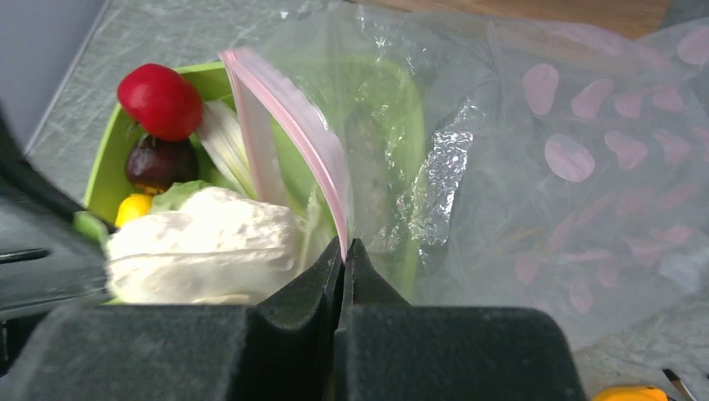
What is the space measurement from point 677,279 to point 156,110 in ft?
1.607

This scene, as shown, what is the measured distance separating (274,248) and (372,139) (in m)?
0.258

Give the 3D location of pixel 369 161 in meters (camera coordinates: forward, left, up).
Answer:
(0.379, -0.008, 0.039)

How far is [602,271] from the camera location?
318 millimetres

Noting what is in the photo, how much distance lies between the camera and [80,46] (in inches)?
23.99

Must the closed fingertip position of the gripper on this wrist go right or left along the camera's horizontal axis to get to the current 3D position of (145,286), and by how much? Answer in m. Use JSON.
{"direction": "left", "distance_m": 0.070}

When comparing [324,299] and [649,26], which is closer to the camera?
[324,299]

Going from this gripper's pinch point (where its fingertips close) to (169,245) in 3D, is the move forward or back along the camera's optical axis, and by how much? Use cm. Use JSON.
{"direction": "back", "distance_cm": 1.8}

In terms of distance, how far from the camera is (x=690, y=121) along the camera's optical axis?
0.323 meters

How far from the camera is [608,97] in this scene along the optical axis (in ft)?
1.151

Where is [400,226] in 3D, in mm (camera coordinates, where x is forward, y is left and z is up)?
(359, -39, -28)

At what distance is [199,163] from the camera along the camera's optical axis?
17.49 inches

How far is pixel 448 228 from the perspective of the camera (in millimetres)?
353

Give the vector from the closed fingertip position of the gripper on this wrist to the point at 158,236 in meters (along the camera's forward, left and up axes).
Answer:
(-0.017, 0.069, 0.005)

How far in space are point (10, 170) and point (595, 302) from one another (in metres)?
0.403

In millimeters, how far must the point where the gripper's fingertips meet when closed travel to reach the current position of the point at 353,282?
56

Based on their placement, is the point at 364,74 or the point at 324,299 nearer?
the point at 324,299

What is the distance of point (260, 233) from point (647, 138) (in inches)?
14.27

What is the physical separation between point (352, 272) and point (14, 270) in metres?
0.145

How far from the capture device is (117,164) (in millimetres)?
409

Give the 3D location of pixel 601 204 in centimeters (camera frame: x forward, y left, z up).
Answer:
(32.8, -21.9, -0.5)

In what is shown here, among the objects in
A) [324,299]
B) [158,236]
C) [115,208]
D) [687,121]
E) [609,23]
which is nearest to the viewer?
[324,299]

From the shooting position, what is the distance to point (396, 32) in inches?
16.25

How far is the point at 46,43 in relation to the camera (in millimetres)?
575

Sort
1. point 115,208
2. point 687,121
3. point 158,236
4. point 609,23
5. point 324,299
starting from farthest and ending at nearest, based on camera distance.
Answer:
1. point 115,208
2. point 609,23
3. point 687,121
4. point 158,236
5. point 324,299

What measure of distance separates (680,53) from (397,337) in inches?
17.66
